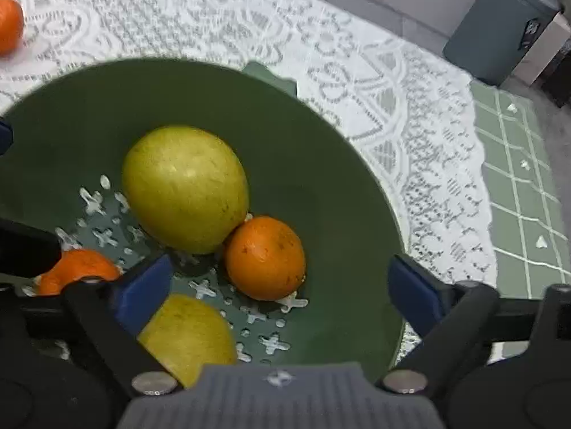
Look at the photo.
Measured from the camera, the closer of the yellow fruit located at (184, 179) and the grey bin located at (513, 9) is the yellow fruit.
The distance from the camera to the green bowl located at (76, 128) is 20.2 centimeters.
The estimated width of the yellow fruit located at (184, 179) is 6.6 centimeters.
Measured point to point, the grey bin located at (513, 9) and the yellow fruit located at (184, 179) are 128.6 centimeters apart.
